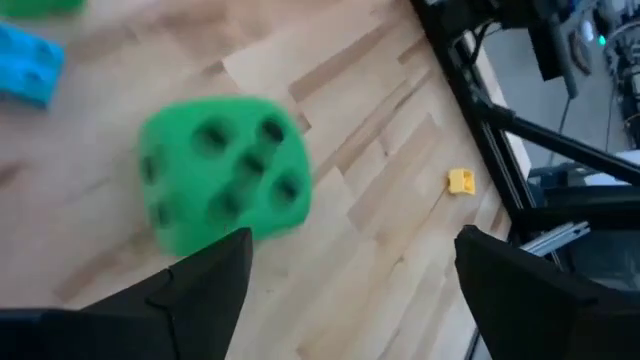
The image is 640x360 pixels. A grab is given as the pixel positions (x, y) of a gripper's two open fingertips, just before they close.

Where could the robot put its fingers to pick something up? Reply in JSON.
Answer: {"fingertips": [[447, 164], [466, 199]]}

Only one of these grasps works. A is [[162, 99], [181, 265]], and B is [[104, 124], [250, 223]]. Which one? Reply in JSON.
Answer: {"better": "A", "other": "finger_hits_object"}

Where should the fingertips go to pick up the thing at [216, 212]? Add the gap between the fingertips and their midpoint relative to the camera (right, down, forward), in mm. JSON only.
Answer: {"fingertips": [[188, 99], [244, 251]], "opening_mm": 90, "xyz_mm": [-59, -3, 180]}

